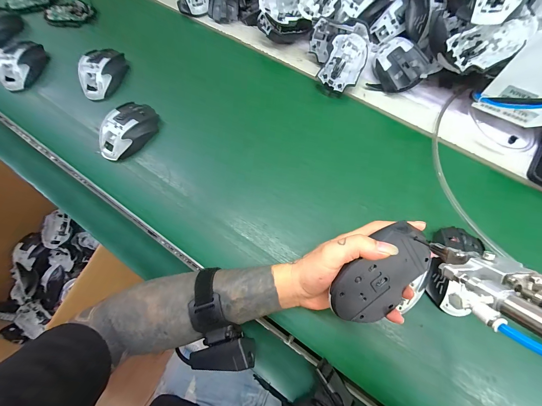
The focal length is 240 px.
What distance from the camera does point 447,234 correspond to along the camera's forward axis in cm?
33.8

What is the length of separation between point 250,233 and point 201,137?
202 millimetres

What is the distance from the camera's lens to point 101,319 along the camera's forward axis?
248 millimetres

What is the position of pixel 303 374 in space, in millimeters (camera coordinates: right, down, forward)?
(41, 216, 297)

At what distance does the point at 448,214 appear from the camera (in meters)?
0.36

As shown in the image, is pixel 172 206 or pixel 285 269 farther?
pixel 172 206

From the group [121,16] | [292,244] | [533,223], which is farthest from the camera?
[121,16]

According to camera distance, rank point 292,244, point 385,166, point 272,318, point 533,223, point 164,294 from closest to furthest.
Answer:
point 164,294 → point 272,318 → point 292,244 → point 385,166 → point 533,223

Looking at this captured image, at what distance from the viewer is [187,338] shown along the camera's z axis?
0.27 metres

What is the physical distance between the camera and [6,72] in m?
0.47

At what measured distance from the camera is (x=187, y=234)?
0.38 m

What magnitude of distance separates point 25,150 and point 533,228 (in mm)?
1040

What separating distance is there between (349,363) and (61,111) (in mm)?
672

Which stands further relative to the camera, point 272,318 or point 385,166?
point 385,166

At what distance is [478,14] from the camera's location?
33.6cm

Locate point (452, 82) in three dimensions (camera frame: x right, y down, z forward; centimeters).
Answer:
(34.1, -22.8, 44.4)

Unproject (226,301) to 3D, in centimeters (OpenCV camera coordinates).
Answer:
(-4.9, 10.8, 26.1)

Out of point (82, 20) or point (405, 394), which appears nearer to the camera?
point (405, 394)

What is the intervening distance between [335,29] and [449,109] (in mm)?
257

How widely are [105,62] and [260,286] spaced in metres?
0.51

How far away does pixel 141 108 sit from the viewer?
438 mm

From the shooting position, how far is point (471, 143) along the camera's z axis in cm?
39.7

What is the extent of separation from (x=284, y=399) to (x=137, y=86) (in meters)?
0.58
